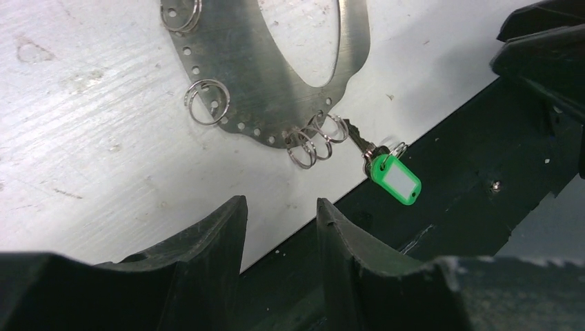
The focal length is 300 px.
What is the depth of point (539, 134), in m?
0.265
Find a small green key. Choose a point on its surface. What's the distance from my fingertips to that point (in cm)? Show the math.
Where the fingertips would meet: at (280, 203), depth ≈ 14.9 cm
Small green key: at (392, 176), depth ≈ 20.6 cm
Forward = object depth − fingertip depth = 20.6 − 14.9 = 5.7 cm
Right of the fingertips ≈ 7.6 cm
Down from the fingertips ≈ -1.2 cm
Total distance = √(forward² + right² + down²) = √(5.7² + 7.6² + (-1.2)²) = 9.6 cm
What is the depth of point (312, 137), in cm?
18.3
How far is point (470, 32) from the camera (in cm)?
22.6
